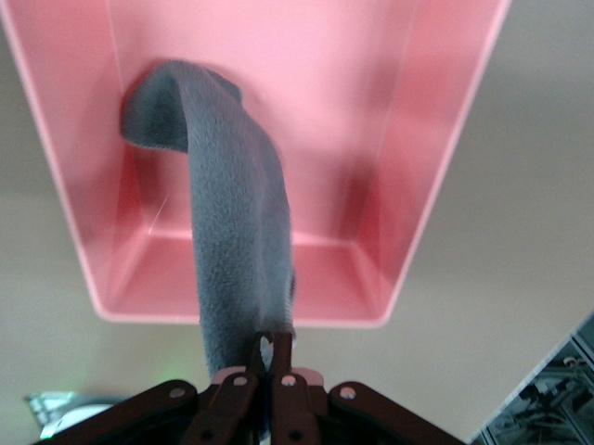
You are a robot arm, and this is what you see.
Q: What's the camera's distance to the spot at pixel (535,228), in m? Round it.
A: The depth is 0.39 m.
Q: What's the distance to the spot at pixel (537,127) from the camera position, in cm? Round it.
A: Close to 32 cm.
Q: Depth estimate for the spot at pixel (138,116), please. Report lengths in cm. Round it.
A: I'd say 28 cm.
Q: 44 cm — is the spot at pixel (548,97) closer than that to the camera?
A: yes
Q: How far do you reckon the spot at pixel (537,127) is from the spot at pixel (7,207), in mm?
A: Approximately 494 mm.
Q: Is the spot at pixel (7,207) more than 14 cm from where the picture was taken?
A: yes
